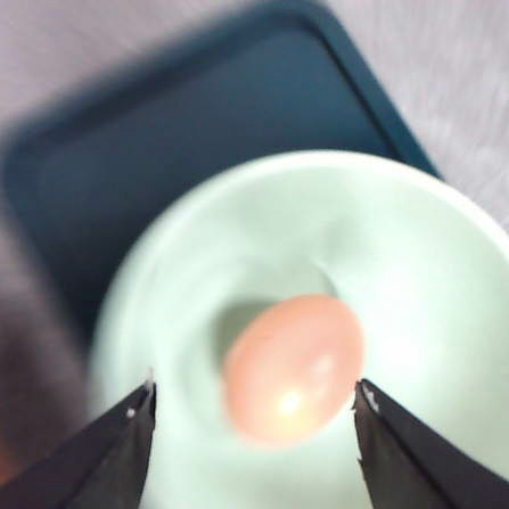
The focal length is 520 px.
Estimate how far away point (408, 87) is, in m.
0.235
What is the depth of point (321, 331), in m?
0.178
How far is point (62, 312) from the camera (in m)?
0.201
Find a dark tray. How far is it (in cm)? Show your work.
Pixel: (274, 80)
Edges: (30, 242), (374, 76)
Apparent size = sqrt((374 - 30)**2 + (242 - 76)**2) = 382 px
Actual size ~ 16.1 cm
Depth = focal length * actual size / apparent size = 520 * 16.1 / 382 = 21.9 cm
